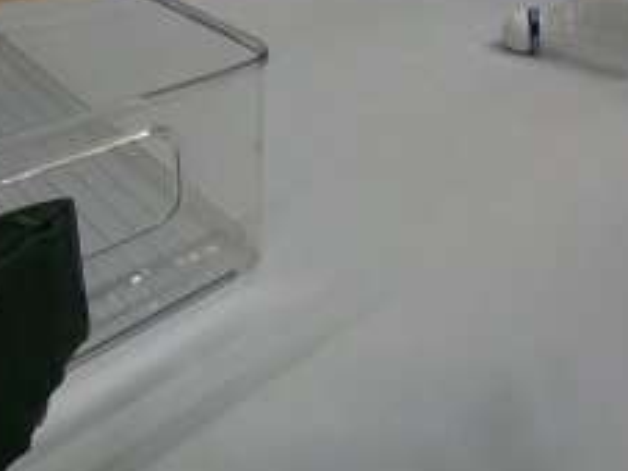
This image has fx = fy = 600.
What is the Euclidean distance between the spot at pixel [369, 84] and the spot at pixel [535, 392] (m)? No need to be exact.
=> 0.20
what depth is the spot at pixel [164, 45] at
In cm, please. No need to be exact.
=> 21
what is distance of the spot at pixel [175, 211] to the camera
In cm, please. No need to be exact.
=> 17
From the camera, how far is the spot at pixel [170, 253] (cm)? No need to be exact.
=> 18
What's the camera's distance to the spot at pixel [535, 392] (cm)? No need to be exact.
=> 18
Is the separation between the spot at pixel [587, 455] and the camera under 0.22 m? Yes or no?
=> yes
